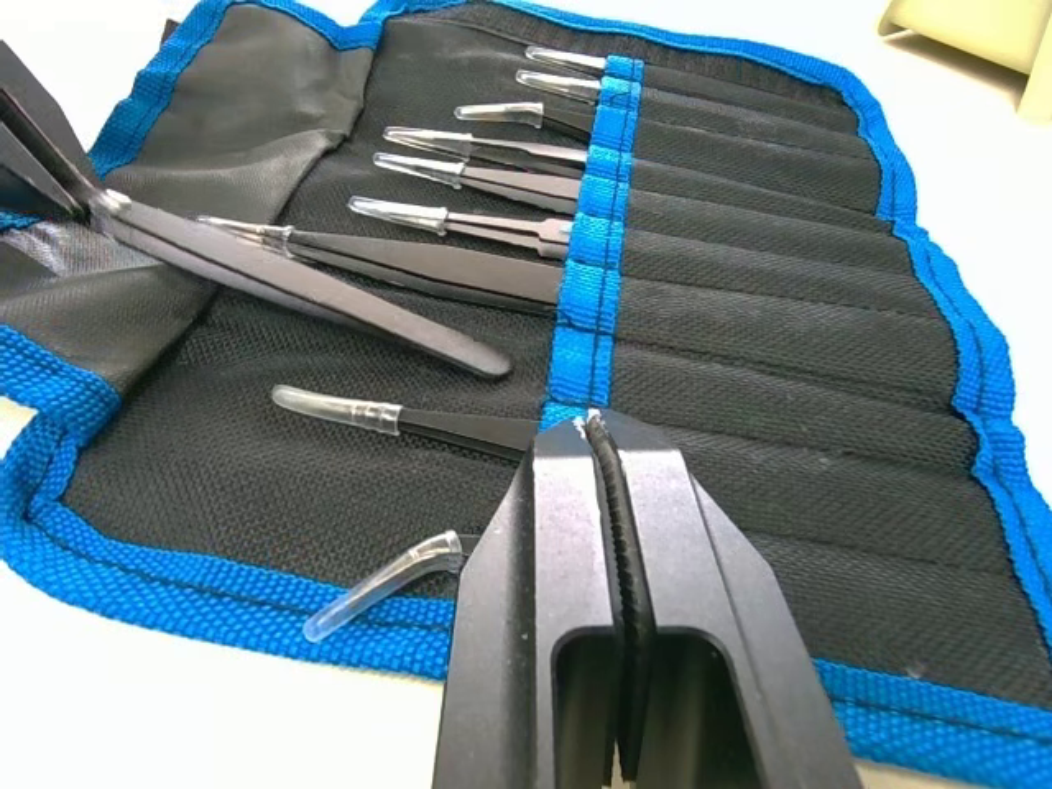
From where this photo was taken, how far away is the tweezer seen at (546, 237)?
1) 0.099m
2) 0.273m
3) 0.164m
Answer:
3) 0.164m
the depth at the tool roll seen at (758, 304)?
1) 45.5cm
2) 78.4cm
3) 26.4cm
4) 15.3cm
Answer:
4) 15.3cm
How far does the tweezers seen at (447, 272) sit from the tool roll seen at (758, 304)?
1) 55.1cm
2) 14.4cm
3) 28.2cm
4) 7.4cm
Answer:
4) 7.4cm
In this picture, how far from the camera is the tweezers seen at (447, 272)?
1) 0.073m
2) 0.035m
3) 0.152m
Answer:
3) 0.152m
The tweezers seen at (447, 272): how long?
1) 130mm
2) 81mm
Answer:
2) 81mm
